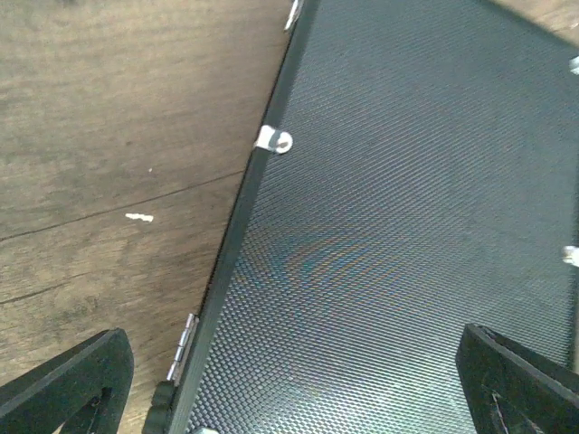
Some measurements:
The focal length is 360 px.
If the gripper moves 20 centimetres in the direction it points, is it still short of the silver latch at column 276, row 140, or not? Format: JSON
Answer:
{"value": false}
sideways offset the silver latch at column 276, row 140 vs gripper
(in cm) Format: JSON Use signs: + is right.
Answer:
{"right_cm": -0.9}
